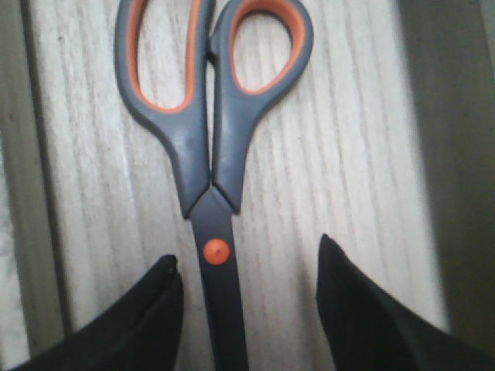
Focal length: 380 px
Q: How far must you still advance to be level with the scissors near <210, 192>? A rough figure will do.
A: Roughly 37 millimeters.
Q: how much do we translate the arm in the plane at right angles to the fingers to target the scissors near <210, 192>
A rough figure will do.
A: The move is 17 millimeters to the left and 13 millimeters up.
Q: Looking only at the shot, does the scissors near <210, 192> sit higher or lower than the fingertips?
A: In the shot, the scissors near <210, 192> appears higher than the fingertips.
